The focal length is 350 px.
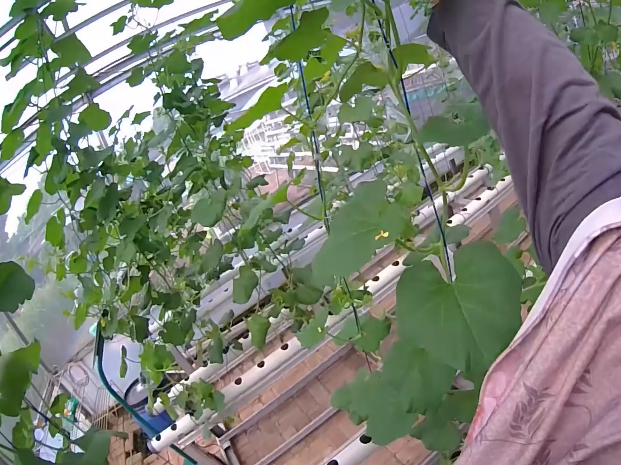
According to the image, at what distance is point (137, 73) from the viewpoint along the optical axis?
3.462 feet

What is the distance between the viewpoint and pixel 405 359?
44.9cm

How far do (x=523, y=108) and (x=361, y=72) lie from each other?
0.290 metres

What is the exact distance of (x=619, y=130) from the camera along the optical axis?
14.9cm

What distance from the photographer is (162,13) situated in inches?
39.05

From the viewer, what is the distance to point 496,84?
0.702 feet

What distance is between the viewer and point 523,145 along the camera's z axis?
0.204 meters

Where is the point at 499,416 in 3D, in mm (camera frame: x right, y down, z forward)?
(98, 107, 152)

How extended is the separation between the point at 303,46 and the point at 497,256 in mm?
358

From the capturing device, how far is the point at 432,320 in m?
0.354

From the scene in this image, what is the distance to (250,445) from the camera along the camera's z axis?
1.772 metres

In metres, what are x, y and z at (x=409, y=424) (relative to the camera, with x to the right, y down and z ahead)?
(0.148, 0.332, 0.507)

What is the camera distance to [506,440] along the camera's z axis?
14.8cm

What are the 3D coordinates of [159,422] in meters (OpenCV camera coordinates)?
(-0.816, 0.903, 1.402)
